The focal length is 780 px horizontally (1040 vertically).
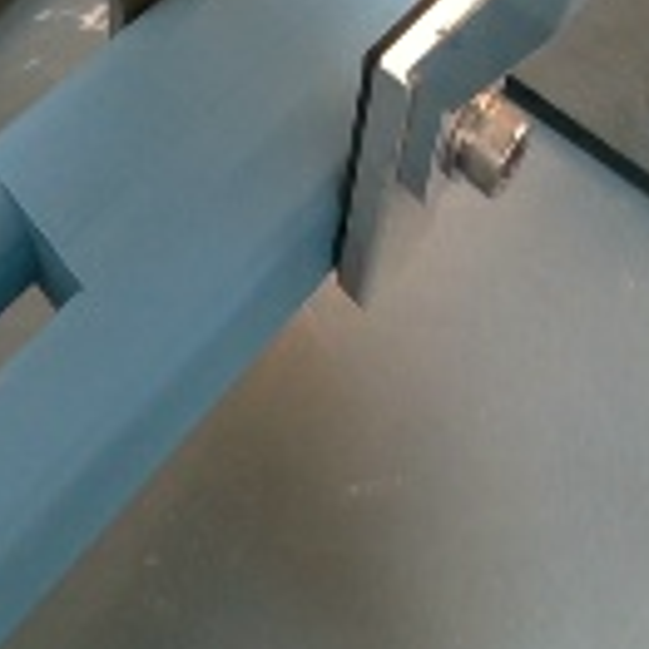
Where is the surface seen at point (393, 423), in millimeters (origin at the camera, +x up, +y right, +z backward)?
(-20, 18, -211)

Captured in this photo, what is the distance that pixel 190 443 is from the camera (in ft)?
0.664

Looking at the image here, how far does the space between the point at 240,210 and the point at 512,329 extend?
0.119m

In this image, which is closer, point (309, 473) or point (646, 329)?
point (309, 473)

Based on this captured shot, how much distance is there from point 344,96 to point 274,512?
0.088 meters

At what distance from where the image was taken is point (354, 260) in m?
0.135

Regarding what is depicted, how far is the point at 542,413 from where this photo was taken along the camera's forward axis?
218 mm

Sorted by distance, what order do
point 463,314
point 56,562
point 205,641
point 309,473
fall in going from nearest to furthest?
point 56,562 < point 205,641 < point 309,473 < point 463,314

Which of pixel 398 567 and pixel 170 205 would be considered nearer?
pixel 170 205

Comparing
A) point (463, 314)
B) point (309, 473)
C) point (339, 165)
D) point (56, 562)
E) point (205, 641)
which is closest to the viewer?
point (56, 562)

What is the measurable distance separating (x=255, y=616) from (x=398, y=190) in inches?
3.79

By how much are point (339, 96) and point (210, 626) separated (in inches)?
3.91

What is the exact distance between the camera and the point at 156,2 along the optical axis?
0.495ft

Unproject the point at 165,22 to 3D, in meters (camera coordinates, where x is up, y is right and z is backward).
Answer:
(0.044, -0.030, -0.145)

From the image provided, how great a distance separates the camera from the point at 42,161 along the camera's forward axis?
5.07 inches

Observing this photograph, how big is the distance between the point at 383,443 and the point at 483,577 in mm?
34

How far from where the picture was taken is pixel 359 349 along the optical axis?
219 mm

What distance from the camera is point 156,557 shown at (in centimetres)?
18.9

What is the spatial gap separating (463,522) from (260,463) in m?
0.052

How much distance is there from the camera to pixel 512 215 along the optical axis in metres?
0.244

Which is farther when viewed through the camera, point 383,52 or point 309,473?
point 309,473

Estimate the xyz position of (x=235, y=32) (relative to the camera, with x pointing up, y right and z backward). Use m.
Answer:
(0.042, -0.017, -0.147)

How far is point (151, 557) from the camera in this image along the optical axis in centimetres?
18.9
